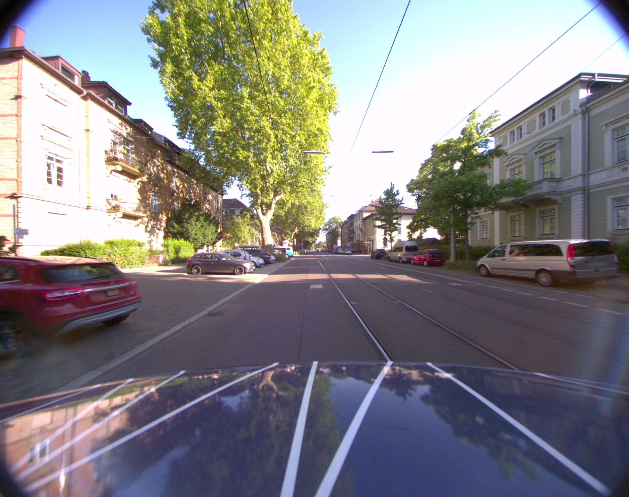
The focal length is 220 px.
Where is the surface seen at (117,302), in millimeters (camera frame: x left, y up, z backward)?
(3790, -988, -4221)

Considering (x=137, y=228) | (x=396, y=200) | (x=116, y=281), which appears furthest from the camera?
(x=396, y=200)

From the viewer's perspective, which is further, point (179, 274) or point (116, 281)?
point (179, 274)

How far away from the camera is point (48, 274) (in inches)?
139

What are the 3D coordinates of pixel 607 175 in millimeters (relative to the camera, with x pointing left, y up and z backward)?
(-16211, 4168, -12270)

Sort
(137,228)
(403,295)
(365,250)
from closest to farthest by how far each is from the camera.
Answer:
1. (403,295)
2. (137,228)
3. (365,250)

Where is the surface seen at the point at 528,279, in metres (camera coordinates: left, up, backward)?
(-9.42, -1.25, -9.76)

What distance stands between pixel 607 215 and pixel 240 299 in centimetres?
1985

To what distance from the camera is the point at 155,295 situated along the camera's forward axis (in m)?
8.46

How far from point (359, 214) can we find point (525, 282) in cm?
6538

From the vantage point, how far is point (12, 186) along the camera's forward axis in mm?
12834

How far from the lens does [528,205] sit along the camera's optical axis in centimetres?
1637

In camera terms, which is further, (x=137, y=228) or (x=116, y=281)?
(x=137, y=228)

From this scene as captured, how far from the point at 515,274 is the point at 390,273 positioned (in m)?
6.06

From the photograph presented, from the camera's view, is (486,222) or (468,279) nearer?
(468,279)

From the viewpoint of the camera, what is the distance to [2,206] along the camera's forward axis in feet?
42.1

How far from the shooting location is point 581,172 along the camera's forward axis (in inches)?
524

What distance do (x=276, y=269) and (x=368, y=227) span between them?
44479 mm

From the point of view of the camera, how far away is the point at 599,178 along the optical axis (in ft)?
41.6

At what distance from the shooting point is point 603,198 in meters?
12.5

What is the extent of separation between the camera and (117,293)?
421cm

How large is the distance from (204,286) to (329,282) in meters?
5.94

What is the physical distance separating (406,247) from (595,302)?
1654cm
